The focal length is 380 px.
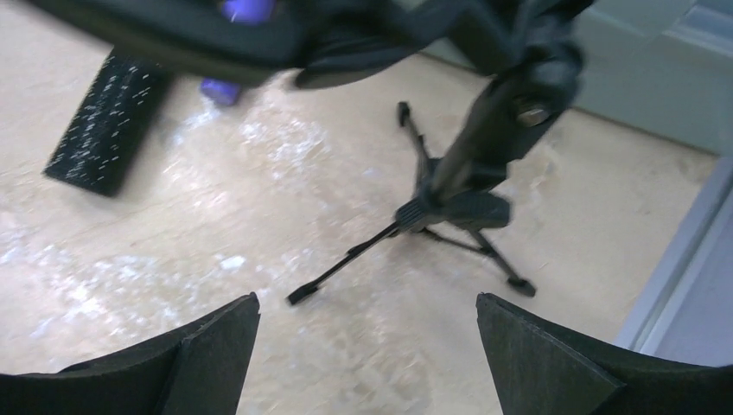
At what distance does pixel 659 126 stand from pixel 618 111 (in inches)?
1.36

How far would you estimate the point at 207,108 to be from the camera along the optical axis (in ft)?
0.95

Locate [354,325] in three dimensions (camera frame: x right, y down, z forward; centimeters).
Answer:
(-1.3, 7.9, 26.1)

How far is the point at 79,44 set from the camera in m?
0.29

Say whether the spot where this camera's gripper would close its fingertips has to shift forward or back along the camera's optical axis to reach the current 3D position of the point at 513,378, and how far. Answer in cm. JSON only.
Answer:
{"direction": "back", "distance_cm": 3.7}

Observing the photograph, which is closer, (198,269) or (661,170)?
(198,269)

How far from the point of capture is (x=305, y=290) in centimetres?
25.9

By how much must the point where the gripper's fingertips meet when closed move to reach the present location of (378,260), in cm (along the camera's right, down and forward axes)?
(0.6, -0.1, 12.6)

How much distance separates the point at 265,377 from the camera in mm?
248

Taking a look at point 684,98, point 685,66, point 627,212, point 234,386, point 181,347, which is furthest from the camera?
point 627,212

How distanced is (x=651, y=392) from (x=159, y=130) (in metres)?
0.32

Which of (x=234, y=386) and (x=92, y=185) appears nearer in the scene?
(x=234, y=386)

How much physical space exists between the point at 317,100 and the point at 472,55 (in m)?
0.23

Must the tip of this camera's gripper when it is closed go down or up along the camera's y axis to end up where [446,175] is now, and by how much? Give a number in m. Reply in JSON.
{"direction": "up", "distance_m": 0.050}

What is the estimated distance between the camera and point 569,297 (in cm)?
27.8

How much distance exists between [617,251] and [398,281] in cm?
17.5

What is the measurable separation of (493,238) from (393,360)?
11.5 centimetres

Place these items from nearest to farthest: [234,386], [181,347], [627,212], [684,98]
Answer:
1. [181,347]
2. [234,386]
3. [684,98]
4. [627,212]

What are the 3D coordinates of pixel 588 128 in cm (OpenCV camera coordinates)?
(18.0, -7.0, 31.2)

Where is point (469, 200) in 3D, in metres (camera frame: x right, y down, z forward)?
(0.032, -0.004, 0.123)

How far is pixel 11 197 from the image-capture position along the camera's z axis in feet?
0.86

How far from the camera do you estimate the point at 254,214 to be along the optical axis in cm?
27.2

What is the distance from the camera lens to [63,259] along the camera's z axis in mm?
254

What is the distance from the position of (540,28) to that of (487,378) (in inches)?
9.50

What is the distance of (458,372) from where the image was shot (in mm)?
260

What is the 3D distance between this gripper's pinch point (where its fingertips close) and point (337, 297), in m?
0.12

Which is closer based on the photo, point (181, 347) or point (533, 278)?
point (181, 347)
